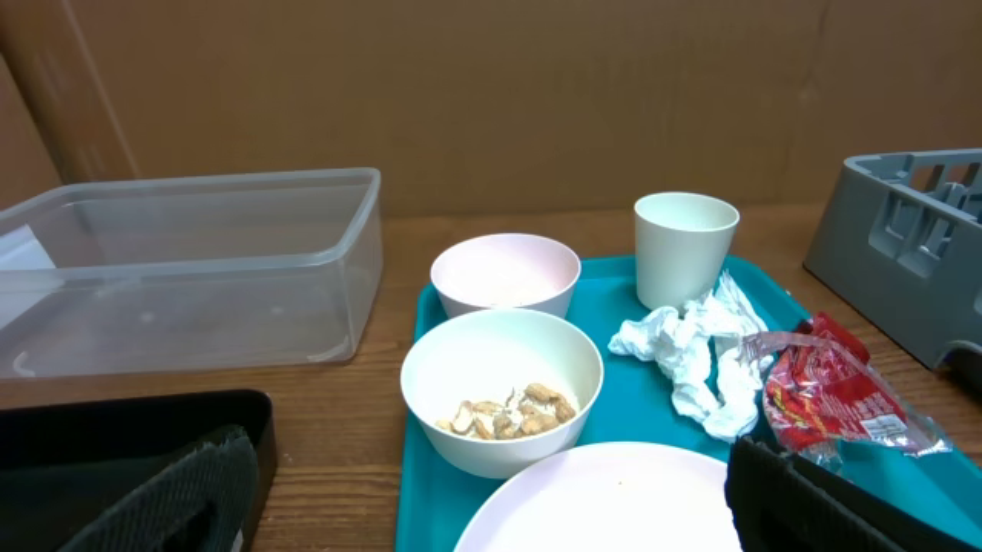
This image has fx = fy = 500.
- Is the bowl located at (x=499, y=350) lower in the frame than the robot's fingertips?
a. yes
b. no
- b
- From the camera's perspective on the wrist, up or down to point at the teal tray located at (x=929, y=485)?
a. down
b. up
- a
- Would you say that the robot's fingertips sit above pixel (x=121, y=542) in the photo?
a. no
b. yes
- b
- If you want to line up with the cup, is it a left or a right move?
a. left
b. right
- b
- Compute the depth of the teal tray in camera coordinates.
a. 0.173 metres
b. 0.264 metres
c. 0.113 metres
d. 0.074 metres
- b
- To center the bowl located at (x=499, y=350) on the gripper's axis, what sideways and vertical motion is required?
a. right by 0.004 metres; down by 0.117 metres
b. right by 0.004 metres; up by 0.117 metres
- a
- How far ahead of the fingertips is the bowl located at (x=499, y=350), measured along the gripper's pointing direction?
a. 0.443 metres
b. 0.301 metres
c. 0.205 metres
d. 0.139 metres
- c
